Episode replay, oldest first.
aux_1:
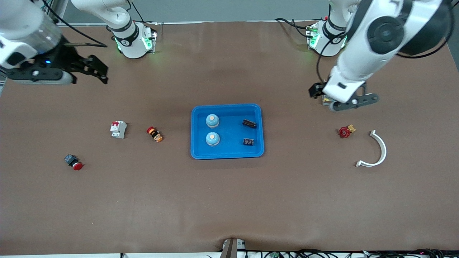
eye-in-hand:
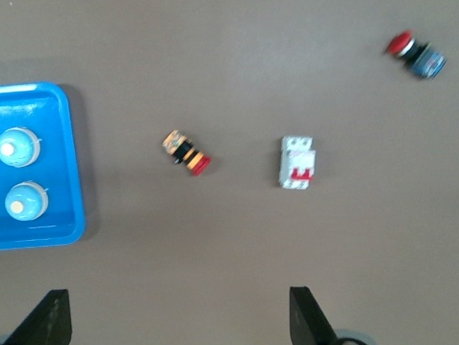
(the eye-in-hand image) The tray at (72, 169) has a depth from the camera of 57.2 centimeters.
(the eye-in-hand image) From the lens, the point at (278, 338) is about 67.8 centimeters away.
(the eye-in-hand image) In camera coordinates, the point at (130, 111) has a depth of 59.0 centimeters.
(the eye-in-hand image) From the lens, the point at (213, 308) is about 66.1 centimeters away.
